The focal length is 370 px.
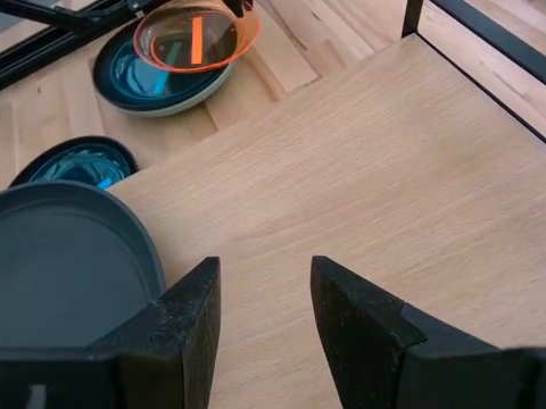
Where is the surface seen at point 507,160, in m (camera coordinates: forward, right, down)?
(0.194, 0.115, -0.022)

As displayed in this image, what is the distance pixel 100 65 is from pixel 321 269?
0.49 m

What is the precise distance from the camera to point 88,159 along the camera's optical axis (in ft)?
1.39

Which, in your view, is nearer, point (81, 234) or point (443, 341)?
point (443, 341)

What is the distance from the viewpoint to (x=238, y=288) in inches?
7.39

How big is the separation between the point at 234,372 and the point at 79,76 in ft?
1.79

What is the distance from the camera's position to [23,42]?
585mm

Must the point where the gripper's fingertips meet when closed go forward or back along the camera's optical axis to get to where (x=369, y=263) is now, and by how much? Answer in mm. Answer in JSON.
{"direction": "forward", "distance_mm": 74}

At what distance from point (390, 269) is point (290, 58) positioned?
14.27 inches

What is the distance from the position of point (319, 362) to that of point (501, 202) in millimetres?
114

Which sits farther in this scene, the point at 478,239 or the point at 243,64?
the point at 243,64

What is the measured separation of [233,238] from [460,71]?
0.16 meters

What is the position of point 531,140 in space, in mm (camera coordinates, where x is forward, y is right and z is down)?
(198, 128, -32)

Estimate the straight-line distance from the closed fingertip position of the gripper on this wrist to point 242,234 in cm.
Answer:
9.4

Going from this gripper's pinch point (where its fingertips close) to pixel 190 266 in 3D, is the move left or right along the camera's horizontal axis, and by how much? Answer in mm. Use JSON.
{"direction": "left", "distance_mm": 44}

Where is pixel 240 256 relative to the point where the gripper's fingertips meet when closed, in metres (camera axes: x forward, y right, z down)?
(0.086, -0.017, 0.008)

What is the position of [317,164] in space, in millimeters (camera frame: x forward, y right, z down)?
(214, 25, -23)

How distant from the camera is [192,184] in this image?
0.22 m

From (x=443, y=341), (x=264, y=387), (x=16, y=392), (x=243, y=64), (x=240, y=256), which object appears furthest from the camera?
(x=243, y=64)

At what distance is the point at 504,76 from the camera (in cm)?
39.8

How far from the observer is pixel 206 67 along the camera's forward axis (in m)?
0.45

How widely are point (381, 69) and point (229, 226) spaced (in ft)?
0.45

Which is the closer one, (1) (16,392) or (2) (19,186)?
(1) (16,392)

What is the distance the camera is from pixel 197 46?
48.1 cm

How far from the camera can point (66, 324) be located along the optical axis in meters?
0.19

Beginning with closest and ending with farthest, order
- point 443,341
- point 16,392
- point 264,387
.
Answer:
point 16,392
point 443,341
point 264,387

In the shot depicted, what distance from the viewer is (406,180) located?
0.655ft
